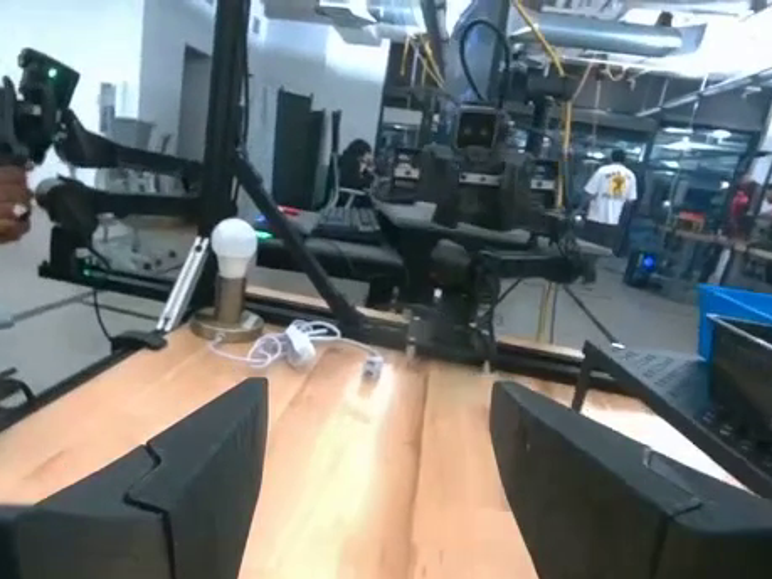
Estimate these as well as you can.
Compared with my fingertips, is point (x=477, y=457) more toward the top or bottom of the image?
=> Bottom.
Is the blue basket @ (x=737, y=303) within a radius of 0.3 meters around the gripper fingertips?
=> No.
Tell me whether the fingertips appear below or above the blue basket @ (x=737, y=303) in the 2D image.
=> Below.
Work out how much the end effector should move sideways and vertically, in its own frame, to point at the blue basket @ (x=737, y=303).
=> Right by 0.303 meters, down by 0.092 meters.
